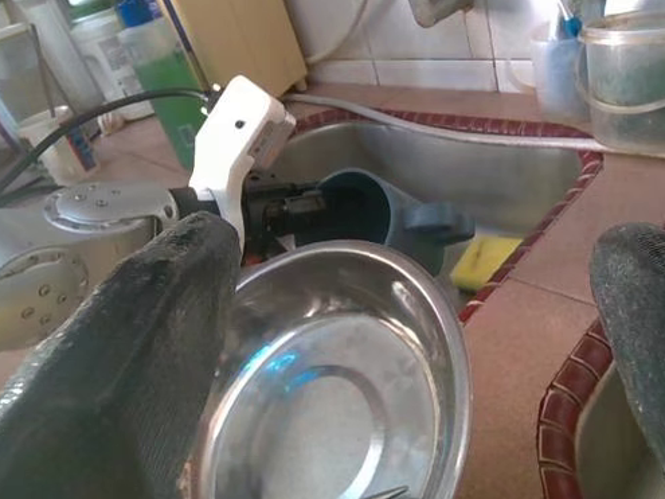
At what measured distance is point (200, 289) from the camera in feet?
0.266

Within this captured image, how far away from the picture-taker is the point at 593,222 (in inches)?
14.04

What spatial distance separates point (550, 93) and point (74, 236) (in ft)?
1.328

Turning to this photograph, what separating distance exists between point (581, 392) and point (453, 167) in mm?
352

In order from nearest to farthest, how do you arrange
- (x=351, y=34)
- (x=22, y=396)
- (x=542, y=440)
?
(x=22, y=396) → (x=542, y=440) → (x=351, y=34)

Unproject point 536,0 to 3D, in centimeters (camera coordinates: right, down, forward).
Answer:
(20.0, -24.3, 49.7)

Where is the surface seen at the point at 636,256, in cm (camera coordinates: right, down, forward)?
(4.8, 0.1, 8.3)

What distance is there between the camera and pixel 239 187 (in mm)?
315

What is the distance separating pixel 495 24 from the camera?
54.7cm

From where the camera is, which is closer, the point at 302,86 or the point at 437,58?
the point at 437,58

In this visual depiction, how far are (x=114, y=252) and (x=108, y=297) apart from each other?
0.230 meters

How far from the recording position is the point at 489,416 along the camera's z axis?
0.876 feet

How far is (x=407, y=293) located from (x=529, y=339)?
0.418 feet

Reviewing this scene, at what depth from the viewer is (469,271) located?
56.2 centimetres

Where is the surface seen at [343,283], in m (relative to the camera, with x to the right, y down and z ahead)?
(0.005, 0.014, 0.232)

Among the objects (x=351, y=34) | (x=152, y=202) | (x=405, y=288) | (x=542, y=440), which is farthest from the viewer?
(x=351, y=34)

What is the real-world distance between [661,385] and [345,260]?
160 mm

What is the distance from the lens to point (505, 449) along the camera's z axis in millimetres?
250

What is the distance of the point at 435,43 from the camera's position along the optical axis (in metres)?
0.619

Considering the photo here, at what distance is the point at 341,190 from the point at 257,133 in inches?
3.71

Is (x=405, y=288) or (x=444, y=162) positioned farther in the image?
(x=444, y=162)

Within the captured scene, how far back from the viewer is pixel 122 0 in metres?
0.592

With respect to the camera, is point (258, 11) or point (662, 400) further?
point (258, 11)
